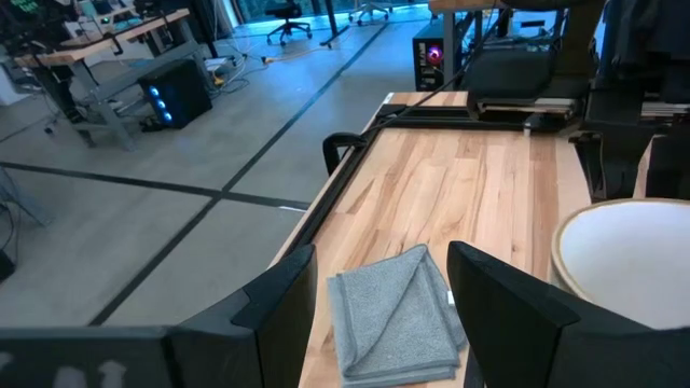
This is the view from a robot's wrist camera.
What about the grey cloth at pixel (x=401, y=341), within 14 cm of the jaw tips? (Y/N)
N
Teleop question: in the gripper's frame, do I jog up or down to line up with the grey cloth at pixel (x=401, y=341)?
down
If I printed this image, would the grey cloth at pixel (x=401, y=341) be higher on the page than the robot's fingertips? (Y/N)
N
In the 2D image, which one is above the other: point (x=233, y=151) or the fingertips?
point (x=233, y=151)
